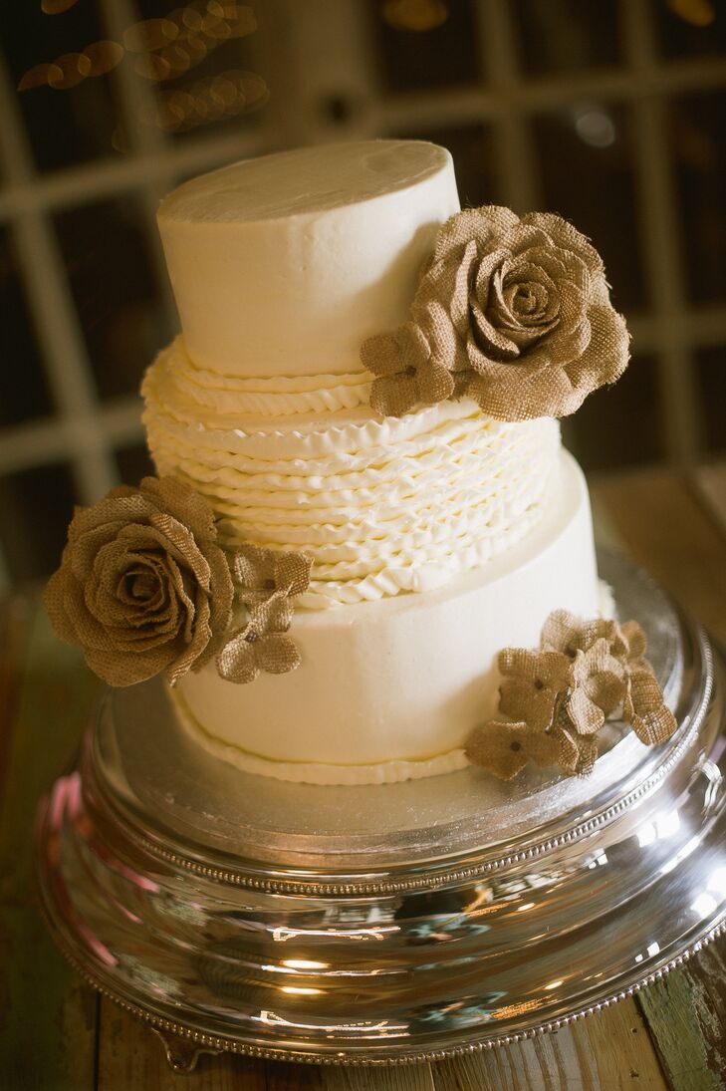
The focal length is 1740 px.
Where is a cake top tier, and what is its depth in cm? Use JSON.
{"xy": [302, 252], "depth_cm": 83.0}
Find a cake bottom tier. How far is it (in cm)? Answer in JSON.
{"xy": [401, 666], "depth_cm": 87.3}
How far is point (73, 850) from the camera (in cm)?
98.1
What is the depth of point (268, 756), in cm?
92.9
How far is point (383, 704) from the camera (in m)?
0.884
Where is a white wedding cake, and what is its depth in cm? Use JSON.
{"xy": [353, 472], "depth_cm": 84.0}
